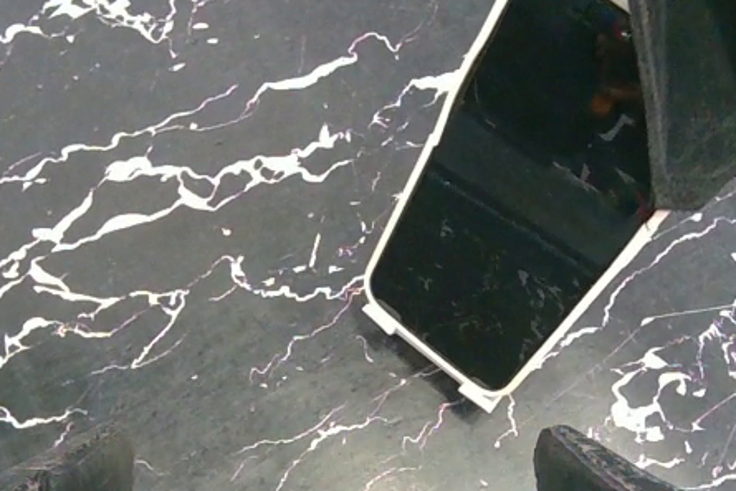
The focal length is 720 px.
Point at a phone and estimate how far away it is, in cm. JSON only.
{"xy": [520, 224], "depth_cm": 23.7}
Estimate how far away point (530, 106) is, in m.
0.212
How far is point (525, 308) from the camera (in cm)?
25.5
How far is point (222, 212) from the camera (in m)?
0.333
